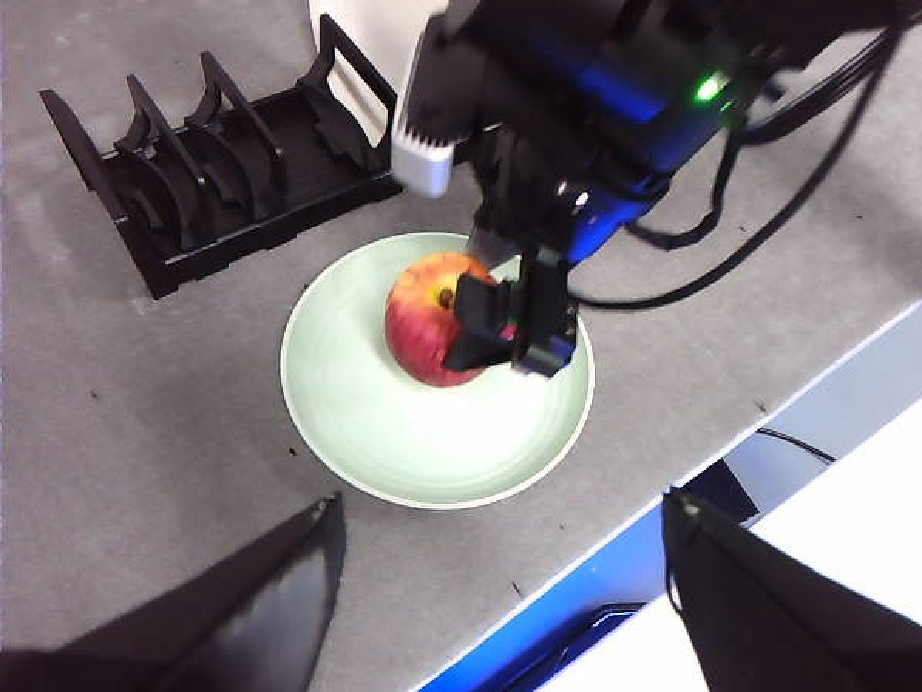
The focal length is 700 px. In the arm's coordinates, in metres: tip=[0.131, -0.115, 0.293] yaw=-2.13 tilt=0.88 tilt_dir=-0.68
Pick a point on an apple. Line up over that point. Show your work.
Apple: at (434, 315)
Going straight down, the gripper lands at: (431, 684)
Gap right in the picture: about -0.011 m
Gap up in the picture: about 0.188 m
Picture right, in the arm's axes = (cos(yaw), sin(yaw)) = (cos(-2.13), sin(-2.13)) = (-0.531, -0.848)
Picture up, in the arm's axes = (-sin(yaw), cos(yaw)) = (0.848, -0.531)
Move = gap right * picture right + gap up * picture up = -0.011 * (-0.531, -0.848) + 0.188 * (0.848, -0.531) = (0.165, -0.090) m
Target = tip + move = (0.131, -0.115) + (0.165, -0.090) = (0.296, -0.205) m
Length of the move = sqrt(0.165^2 + (-0.090)^2) = 0.188 m
Lined up already (within 0.02 m)? 0.188 >= 0.02, so no
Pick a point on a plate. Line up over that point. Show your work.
Plate: at (400, 448)
Going straight down, the gripper lands at: (431, 684)
Gap right in the picture: about -0.027 m
Gap up in the picture: about 0.132 m
Picture right, in the arm's axes = (cos(yaw), sin(yaw)) = (cos(-2.13), sin(-2.13)) = (-0.531, -0.848)
Picture up, in the arm's axes = (-sin(yaw), cos(yaw)) = (0.848, -0.531)
Move = gap right * picture right + gap up * picture up = -0.027 * (-0.531, -0.848) + 0.132 * (0.848, -0.531) = (0.126, -0.047) m
Target = tip + move = (0.131, -0.115) + (0.126, -0.047) = (0.257, -0.162) m
Length of the move = sqrt(0.126^2 + (-0.047)^2) = 0.134 m
Lined up already (within 0.02 m)? 0.134 >= 0.02, so no
